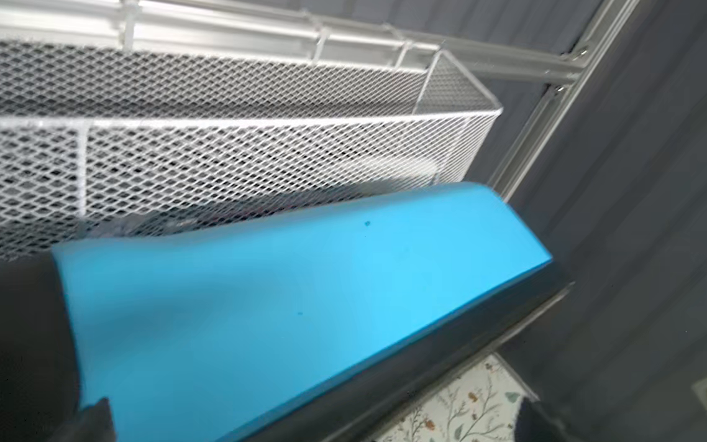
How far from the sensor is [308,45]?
1.083ft

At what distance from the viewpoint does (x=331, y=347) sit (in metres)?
0.177

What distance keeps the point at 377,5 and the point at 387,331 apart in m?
0.306

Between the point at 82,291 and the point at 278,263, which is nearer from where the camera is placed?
the point at 82,291

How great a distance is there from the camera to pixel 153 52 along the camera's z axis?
26.3 cm

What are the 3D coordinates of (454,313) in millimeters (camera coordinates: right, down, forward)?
(49, 42, 219)

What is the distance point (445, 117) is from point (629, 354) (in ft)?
1.944

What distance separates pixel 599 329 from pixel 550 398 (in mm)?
166

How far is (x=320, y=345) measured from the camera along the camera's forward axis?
17.5 cm

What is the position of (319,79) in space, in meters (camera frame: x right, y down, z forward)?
(-0.031, -0.115, 0.355)

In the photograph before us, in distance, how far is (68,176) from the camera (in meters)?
0.188

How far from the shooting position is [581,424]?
2.598 ft

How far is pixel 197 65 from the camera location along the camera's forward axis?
0.287 m

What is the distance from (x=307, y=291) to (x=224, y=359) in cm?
4.6

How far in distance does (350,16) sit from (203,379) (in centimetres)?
32.7

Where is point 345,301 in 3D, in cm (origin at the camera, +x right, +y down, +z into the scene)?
(-0.4, 3.3, 19.3)

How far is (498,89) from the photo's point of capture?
61.2 centimetres

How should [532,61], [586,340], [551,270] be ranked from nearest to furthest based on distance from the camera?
1. [551,270]
2. [532,61]
3. [586,340]

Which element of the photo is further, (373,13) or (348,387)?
(373,13)

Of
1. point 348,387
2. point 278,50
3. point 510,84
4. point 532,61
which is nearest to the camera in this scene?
point 348,387

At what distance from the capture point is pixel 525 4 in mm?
523

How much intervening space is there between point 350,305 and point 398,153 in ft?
0.547

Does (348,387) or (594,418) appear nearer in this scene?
(348,387)
